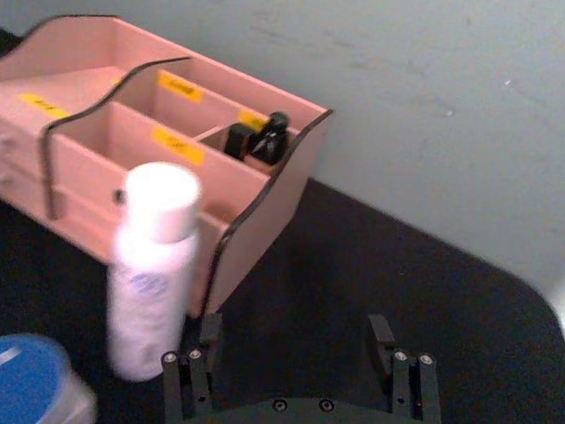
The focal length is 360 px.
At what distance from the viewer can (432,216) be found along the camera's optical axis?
1.596ft

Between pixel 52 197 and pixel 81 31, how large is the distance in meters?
0.19

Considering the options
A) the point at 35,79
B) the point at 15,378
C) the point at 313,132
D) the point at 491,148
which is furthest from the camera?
the point at 491,148

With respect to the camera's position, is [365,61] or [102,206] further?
[365,61]

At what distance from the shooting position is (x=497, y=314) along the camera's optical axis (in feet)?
1.32

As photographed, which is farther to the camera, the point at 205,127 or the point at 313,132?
the point at 205,127

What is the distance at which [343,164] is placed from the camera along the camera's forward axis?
1.652 ft

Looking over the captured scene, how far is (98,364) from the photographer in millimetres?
234

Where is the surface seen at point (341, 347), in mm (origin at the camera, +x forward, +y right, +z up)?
(303, 50, -114)

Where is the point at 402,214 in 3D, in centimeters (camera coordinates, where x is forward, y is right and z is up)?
(50.2, 16.8, -0.3)

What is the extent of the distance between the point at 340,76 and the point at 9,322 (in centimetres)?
41.6

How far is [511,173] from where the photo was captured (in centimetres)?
42.5

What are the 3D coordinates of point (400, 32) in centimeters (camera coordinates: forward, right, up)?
(40.4, 13.4, 20.4)

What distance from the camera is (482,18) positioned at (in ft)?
1.22

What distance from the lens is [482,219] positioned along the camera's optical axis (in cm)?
46.3

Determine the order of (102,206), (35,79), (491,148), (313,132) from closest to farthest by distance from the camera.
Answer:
(102,206) < (313,132) < (35,79) < (491,148)

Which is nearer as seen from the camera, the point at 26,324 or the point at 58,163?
the point at 26,324

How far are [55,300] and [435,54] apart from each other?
44.0cm

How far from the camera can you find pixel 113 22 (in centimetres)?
39.8

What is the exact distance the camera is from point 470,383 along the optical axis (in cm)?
31.5

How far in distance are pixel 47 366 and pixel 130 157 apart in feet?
0.65

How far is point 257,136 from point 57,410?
0.721 feet

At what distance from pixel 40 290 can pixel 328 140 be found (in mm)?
373
